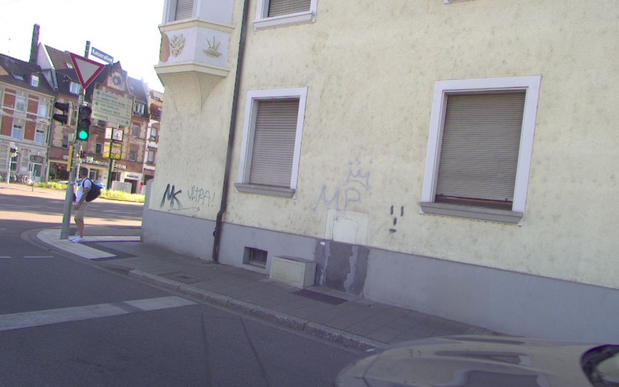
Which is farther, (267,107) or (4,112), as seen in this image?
(4,112)

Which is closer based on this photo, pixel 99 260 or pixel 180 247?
pixel 99 260

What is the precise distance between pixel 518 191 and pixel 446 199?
1.11 metres

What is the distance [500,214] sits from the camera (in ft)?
19.8

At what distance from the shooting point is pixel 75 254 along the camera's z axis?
8727 mm

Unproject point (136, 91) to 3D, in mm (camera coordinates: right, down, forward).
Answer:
(-27644, -15704, 68848)

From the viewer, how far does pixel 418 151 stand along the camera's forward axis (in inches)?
272

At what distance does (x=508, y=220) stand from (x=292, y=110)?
457cm

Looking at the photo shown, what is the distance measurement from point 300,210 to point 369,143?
183 centimetres

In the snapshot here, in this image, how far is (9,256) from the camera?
7.66 metres

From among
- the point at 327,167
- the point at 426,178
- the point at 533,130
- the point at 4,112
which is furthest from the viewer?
the point at 4,112

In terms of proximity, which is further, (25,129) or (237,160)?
(25,129)

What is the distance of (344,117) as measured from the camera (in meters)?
7.69

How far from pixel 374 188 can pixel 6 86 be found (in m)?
58.8

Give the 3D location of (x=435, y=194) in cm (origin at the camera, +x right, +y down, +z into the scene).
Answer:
(205, 3, 682)

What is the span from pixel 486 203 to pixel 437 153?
1074mm

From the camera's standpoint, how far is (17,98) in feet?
172

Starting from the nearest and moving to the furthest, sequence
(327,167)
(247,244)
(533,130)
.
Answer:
1. (533,130)
2. (327,167)
3. (247,244)

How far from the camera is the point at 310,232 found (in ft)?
26.0

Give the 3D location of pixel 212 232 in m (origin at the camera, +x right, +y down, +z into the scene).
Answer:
(-2.11, 0.82, 9.21)

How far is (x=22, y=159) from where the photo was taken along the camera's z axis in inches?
2094

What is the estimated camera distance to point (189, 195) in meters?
9.77

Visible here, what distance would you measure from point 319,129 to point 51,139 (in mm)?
58730
